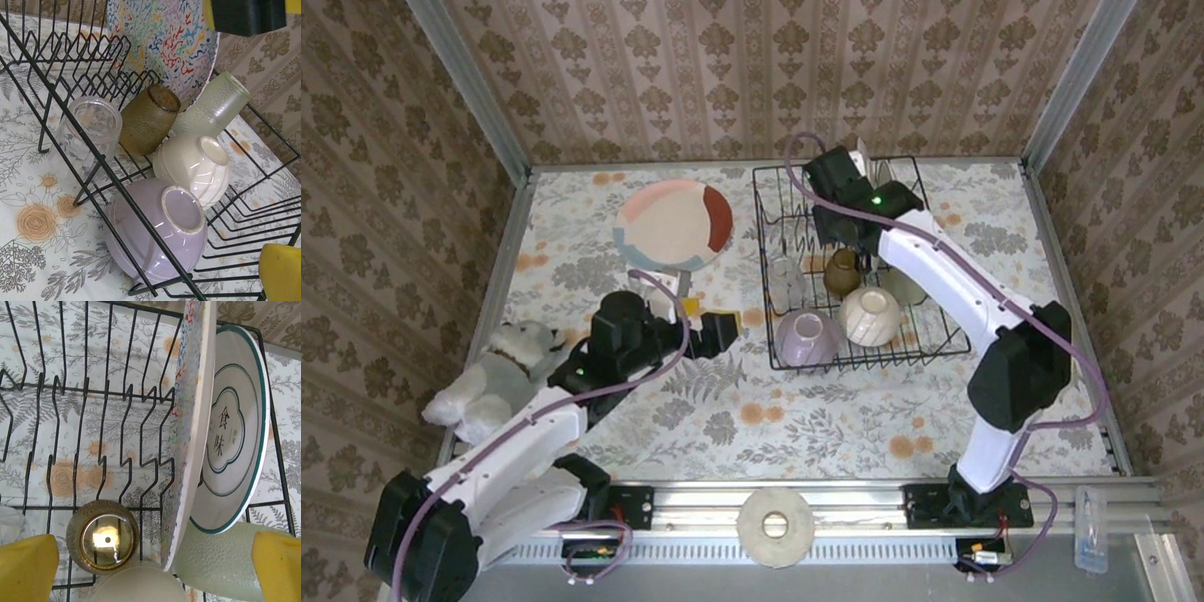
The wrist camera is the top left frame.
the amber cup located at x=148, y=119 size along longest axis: 97 millimeters.
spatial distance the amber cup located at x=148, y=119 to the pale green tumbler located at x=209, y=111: 124 millimeters.
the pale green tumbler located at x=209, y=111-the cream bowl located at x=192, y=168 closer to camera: The cream bowl.
